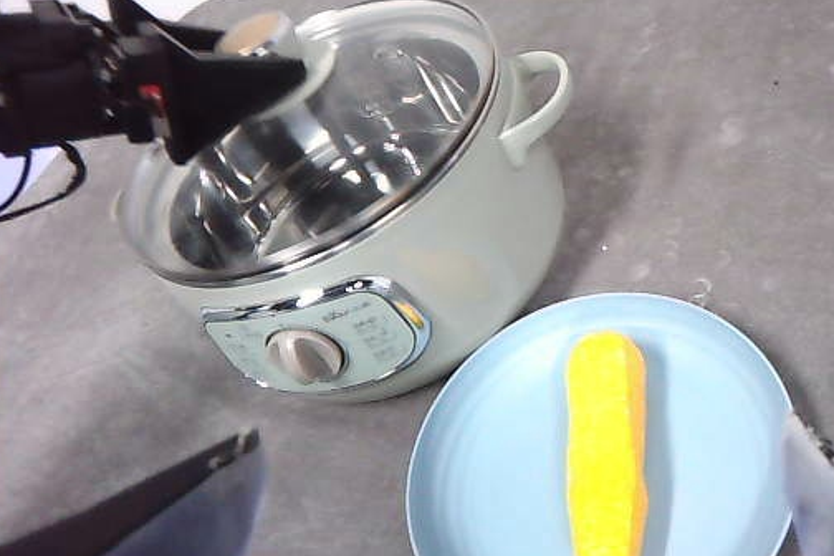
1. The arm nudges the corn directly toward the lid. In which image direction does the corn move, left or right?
left
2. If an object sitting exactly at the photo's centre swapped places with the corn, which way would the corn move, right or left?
left
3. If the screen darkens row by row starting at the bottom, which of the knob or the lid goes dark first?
the knob
